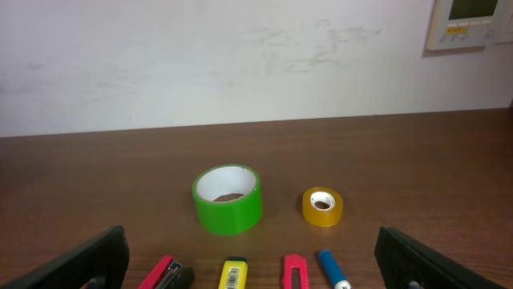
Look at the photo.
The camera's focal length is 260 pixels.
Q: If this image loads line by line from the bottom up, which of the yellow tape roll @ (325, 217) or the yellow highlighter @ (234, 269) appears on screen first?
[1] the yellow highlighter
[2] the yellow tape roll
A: [1] the yellow highlighter
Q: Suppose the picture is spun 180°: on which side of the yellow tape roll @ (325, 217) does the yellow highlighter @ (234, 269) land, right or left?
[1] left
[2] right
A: [2] right
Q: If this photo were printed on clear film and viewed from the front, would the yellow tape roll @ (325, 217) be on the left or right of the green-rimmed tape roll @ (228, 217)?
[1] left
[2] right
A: [2] right
